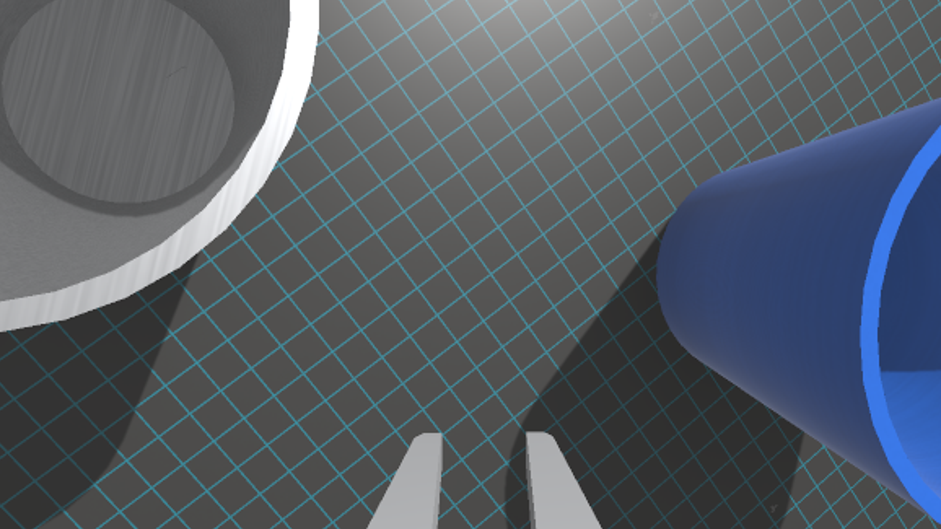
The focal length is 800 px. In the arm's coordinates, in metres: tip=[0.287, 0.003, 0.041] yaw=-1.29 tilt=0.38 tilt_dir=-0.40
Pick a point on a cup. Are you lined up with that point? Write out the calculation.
Cup: pixel (103, 67)
Going straight down, the gripper lands at: (396, 342)
Gap right in the picture ≈ -0.059 m
Gap up in the picture ≈ 0.061 m
Picture right, in the arm's axes = (cos(yaw), sin(yaw)) = (cos(-1.29), sin(-1.29)) = (0.277, -0.961)
Picture up, in the arm's axes = (-sin(yaw), cos(yaw)) = (0.961, 0.277)
Move = gap right · picture right + gap up · picture up = -0.059 · (0.277, -0.961) + 0.061 · (0.961, 0.277) = (0.042, 0.074) m
New position = tip + move = (0.287, 0.003) + (0.042, 0.074) = (0.329, 0.077) m
Length of the move = √(0.042² + 0.074²) = 0.085 m
Lined up (within 0.02 m)? 0.085 ≥ 0.02, so no
